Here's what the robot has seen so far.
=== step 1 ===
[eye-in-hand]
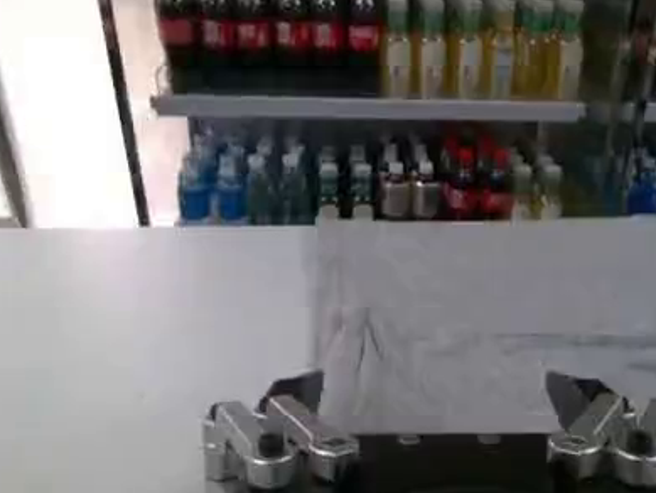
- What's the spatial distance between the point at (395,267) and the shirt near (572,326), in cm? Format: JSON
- {"answer_cm": 12.5}
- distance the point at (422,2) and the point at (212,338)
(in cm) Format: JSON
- {"answer_cm": 98.0}
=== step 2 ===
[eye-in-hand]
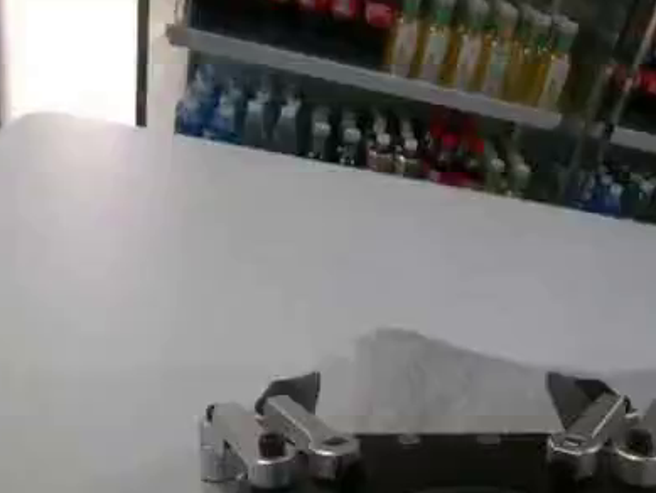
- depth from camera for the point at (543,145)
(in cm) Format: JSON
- {"answer_cm": 135.4}
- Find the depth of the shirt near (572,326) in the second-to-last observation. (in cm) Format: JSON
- {"answer_cm": 31.6}
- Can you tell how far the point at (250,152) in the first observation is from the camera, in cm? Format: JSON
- {"answer_cm": 133.9}
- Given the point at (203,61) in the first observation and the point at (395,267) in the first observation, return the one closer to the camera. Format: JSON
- {"answer": "point at (395,267) in the first observation"}
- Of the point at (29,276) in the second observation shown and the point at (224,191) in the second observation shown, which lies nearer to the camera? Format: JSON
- {"answer": "point at (29,276) in the second observation shown"}
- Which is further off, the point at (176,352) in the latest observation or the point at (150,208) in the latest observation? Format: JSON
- {"answer": "point at (150,208) in the latest observation"}
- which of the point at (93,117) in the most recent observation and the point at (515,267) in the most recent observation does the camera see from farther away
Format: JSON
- {"answer": "point at (93,117) in the most recent observation"}
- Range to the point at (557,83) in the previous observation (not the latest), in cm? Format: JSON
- {"answer_cm": 112.2}
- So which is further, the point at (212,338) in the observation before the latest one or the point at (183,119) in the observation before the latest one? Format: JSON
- {"answer": "point at (183,119) in the observation before the latest one"}
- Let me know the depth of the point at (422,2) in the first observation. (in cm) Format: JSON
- {"answer_cm": 109.9}
